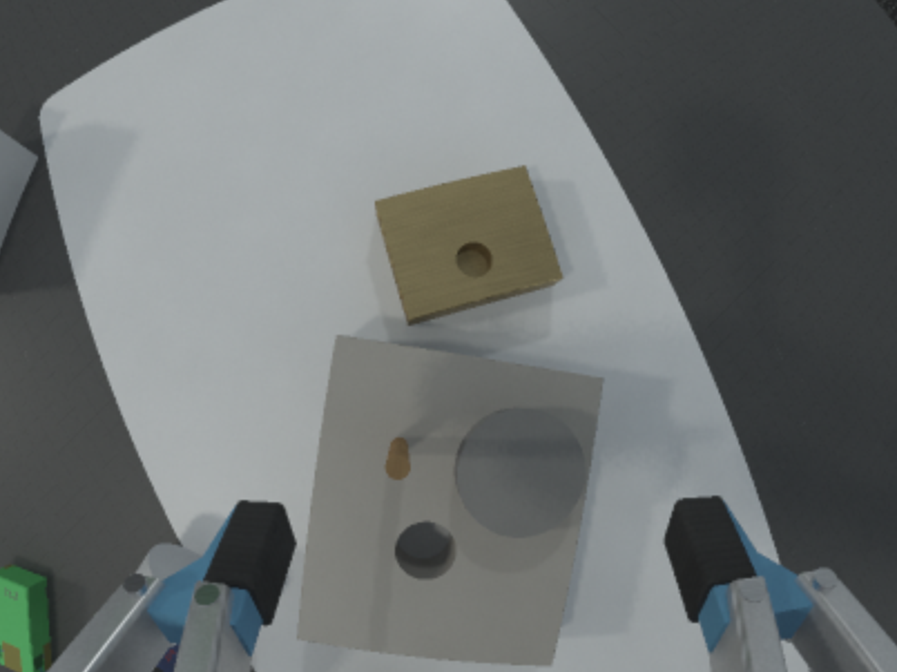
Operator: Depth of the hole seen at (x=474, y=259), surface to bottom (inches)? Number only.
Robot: 0.5
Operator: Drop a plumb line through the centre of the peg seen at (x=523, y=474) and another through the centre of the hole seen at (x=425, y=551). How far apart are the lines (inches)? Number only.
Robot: 1.8
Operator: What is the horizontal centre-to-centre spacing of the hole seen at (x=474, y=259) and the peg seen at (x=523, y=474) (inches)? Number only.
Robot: 3.3
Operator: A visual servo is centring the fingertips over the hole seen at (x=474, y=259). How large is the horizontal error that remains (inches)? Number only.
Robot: 3.2
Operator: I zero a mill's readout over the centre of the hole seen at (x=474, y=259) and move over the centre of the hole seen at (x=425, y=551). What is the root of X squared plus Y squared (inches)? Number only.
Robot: 4.6
